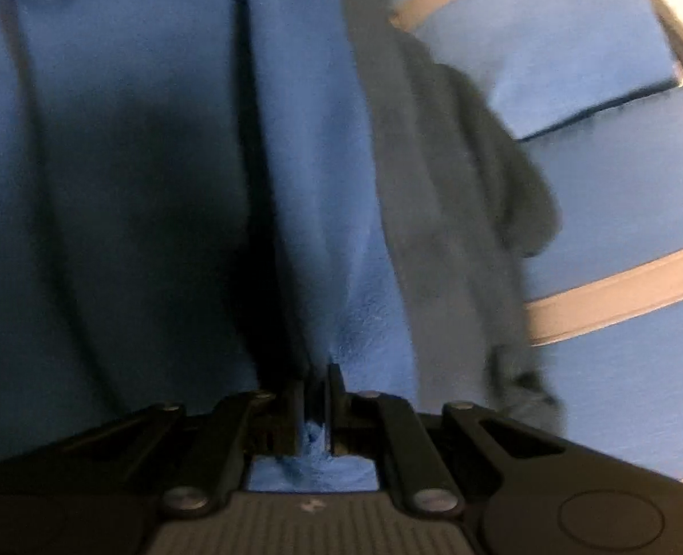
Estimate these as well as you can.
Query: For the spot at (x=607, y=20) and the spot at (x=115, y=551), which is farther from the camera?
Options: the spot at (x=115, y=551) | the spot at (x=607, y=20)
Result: the spot at (x=607, y=20)
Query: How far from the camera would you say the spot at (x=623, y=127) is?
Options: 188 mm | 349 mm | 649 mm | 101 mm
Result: 349 mm
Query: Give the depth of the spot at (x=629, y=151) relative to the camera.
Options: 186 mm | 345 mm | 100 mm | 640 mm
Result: 345 mm
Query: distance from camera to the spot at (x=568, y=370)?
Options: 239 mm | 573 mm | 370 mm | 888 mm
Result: 370 mm
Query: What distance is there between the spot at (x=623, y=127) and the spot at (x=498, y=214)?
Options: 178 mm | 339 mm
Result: 178 mm
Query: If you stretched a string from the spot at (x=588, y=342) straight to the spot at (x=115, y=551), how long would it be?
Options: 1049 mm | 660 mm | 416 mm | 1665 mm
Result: 416 mm
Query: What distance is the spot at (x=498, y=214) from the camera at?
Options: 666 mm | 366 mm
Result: 366 mm
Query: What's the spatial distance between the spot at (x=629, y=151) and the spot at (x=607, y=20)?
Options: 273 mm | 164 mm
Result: 164 mm
